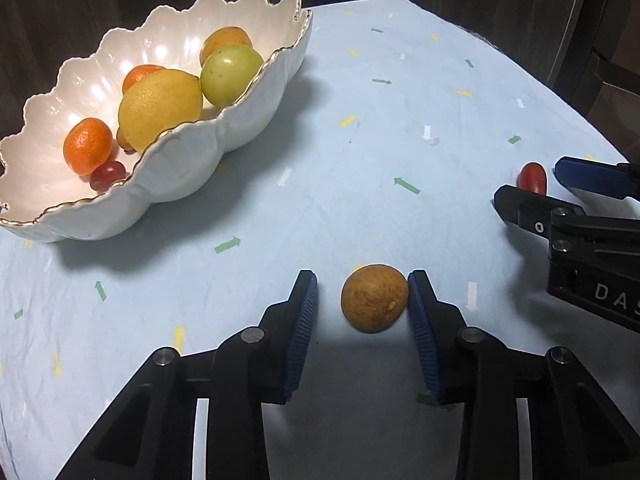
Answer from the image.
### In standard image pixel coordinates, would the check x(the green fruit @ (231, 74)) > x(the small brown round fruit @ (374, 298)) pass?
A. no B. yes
A.

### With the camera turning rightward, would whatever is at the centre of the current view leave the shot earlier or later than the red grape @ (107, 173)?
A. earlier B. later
B.

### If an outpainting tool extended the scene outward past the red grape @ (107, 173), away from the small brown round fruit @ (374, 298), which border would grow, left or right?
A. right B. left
B.

